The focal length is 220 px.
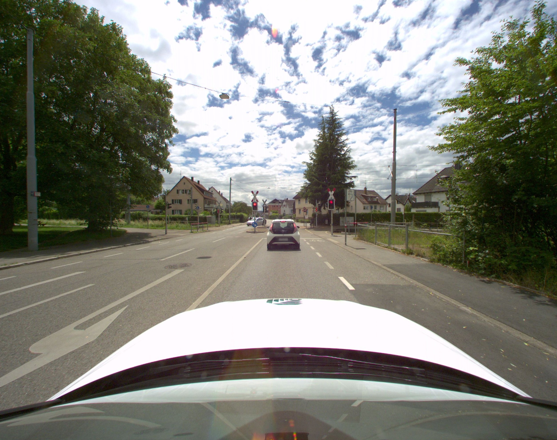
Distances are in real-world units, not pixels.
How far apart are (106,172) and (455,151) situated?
52.5 ft

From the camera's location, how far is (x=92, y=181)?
1199 centimetres

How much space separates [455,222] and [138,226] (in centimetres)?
3264

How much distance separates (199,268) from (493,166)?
8686 millimetres

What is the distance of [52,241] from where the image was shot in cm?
1305

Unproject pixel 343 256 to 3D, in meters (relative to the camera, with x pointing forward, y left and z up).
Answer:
(8.38, -2.54, -1.40)

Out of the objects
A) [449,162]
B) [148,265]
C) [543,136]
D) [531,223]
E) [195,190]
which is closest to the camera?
[543,136]

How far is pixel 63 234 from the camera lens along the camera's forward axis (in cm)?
1727

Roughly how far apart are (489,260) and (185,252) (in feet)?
33.9

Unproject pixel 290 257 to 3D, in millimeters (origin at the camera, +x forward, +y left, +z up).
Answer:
(8266, -468, -1414)

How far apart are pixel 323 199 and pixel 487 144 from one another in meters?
29.9

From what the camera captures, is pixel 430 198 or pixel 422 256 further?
pixel 430 198

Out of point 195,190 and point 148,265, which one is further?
point 195,190

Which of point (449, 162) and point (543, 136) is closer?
point (543, 136)

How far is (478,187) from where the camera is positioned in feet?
17.1

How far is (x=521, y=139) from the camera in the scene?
13.9ft

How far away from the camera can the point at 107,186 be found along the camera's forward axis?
1382 centimetres

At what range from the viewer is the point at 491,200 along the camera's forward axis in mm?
5434

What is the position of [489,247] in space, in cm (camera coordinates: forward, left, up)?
(523, -518, -67)

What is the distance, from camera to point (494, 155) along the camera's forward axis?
15.5 feet

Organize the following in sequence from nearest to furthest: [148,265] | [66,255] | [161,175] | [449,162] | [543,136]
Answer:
[543,136]
[449,162]
[148,265]
[66,255]
[161,175]

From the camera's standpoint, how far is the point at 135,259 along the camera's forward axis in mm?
8442

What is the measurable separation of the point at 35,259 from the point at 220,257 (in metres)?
7.10
